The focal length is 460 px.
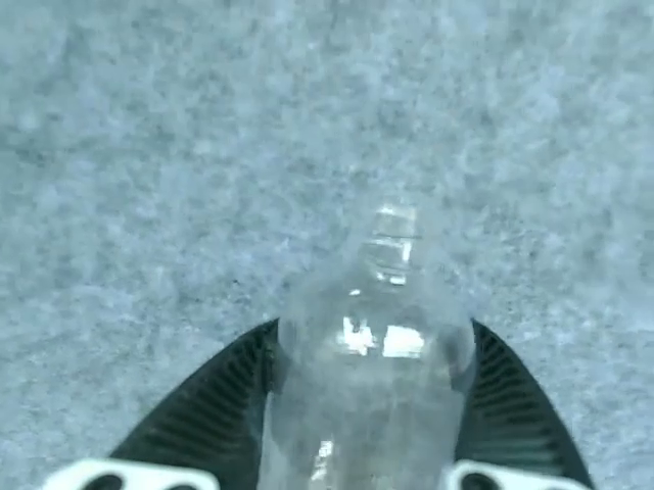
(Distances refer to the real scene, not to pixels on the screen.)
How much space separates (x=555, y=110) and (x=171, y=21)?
8.3cm

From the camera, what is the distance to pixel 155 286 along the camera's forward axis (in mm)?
112

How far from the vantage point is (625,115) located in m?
0.101

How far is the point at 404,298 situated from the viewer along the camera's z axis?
106mm

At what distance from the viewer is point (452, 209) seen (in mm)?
108

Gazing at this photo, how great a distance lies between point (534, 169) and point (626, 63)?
2.8cm

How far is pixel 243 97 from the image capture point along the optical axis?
3.89 inches

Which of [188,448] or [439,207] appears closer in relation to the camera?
[188,448]

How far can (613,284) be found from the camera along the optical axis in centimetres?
11.5

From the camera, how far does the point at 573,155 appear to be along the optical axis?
0.342 feet

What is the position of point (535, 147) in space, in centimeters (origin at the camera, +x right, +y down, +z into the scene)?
(4.4, -2.2, 10.3)

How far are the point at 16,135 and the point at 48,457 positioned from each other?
3.53 inches

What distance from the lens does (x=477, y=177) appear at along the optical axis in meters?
0.105

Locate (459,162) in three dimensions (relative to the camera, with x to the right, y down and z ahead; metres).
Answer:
(0.027, -0.019, 0.104)

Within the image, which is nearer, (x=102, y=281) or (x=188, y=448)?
(x=188, y=448)

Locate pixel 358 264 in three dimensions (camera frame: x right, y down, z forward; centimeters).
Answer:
(0.5, 0.5, 10.7)

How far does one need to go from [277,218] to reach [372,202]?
2.2 centimetres

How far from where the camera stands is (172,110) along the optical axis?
0.326 ft

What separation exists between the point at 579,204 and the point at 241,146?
0.079 metres

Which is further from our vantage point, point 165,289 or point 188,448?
point 165,289

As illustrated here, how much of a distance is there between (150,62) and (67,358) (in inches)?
3.03
